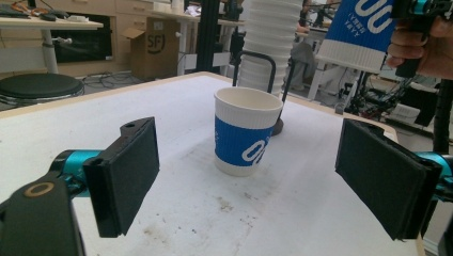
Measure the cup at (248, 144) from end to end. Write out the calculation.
Physical size: about 11.1 cm
Opposite edges: (248, 88), (248, 175)
Apparent size = 175 - 88 = 87 px
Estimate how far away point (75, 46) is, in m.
2.25
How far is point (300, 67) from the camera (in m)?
3.32
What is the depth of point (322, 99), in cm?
296.1
